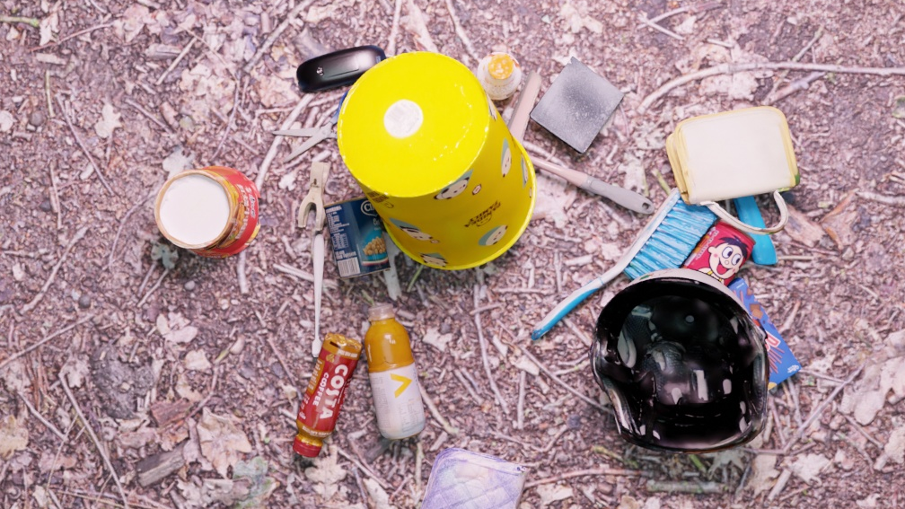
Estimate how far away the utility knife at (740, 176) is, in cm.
119.8
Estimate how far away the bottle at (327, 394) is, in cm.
118.7
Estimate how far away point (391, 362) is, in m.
1.146
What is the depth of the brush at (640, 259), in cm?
118.7
